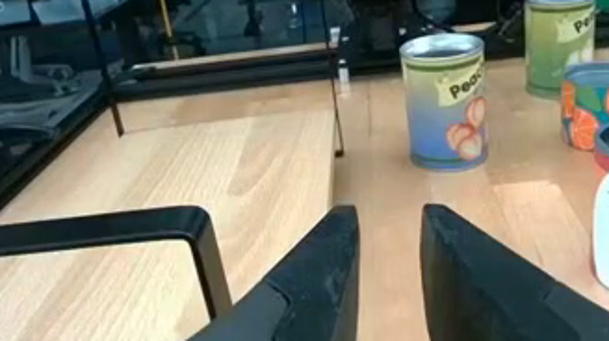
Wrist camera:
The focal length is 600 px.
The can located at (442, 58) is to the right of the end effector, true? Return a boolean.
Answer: True
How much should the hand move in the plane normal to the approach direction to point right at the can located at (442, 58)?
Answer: Right 79 mm / down 61 mm
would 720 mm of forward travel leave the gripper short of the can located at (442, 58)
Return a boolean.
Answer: False
